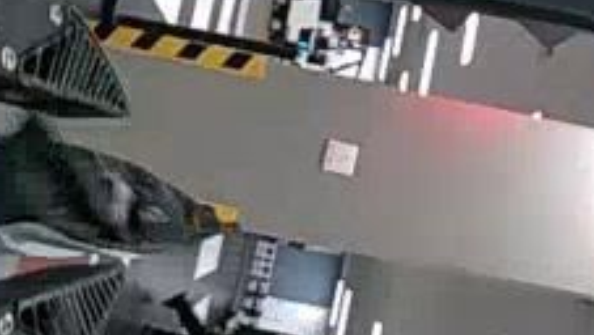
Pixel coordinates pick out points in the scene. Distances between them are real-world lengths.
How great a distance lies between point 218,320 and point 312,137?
27.474 ft

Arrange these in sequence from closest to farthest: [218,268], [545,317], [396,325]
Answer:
[545,317], [396,325], [218,268]

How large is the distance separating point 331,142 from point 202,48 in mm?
639

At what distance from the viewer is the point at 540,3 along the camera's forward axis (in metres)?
1.682

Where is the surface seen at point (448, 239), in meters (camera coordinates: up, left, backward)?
(-0.284, -0.597, -2.202)

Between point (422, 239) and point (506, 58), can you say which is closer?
point (422, 239)

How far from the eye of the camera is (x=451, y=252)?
2195 millimetres

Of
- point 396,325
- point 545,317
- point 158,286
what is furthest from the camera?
point 396,325

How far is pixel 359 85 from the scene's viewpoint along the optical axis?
2.284 metres

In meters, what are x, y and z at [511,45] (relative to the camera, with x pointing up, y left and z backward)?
(1.103, -1.950, -5.134)

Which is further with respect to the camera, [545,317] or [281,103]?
[545,317]

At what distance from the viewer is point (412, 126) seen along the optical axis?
226.2 cm

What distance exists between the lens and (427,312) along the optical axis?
6.121 meters

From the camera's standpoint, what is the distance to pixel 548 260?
2191 millimetres

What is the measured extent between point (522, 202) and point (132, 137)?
1.564m

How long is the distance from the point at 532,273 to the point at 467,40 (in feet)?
16.325

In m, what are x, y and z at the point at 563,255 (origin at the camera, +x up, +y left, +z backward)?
(-0.347, -1.055, -2.193)

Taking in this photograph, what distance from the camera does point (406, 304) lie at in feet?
23.695

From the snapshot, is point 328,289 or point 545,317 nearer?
point 545,317

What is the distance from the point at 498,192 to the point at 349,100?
0.696 meters

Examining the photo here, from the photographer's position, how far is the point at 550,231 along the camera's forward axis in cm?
220.6

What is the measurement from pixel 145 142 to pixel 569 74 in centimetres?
298.9

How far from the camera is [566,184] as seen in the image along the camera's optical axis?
7.320 ft
